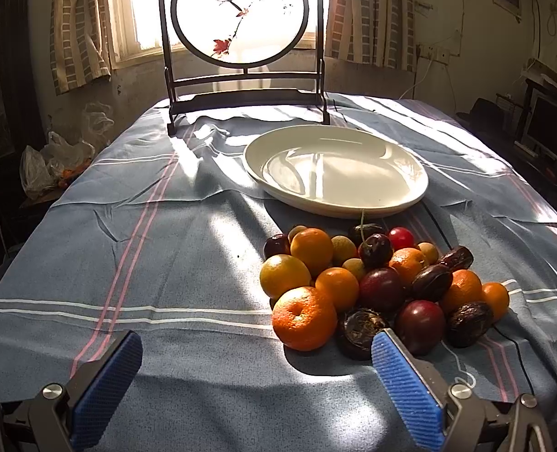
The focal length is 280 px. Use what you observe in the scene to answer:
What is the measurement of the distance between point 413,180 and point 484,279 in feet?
0.567

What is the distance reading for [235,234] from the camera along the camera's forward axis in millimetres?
296

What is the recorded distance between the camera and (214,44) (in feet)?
1.693

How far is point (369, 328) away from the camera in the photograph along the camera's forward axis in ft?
0.613

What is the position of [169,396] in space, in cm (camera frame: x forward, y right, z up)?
(14.8, -7.0, -10.9)

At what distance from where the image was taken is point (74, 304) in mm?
211

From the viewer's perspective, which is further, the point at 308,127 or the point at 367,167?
the point at 308,127

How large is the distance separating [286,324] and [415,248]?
0.159 meters

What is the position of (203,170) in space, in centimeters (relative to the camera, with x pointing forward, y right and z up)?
(37.7, -10.2, 7.8)

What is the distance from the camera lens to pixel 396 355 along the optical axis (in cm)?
9.0

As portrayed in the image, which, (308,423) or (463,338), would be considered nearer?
(308,423)

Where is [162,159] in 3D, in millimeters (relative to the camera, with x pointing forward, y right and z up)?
(443, -194, 117)

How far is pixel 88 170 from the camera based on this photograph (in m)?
0.411

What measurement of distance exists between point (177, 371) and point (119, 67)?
1.461 metres

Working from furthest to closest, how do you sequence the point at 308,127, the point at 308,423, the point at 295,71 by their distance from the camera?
the point at 295,71
the point at 308,127
the point at 308,423

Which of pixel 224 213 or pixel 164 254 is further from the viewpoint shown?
pixel 224 213

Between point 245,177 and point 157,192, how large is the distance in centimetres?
12.5

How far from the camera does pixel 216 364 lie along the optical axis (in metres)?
0.173

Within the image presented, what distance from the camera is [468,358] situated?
6.49 inches

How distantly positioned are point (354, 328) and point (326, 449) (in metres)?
0.089

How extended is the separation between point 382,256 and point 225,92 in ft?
1.806

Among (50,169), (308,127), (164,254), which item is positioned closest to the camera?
(164,254)

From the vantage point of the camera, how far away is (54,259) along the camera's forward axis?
252 mm
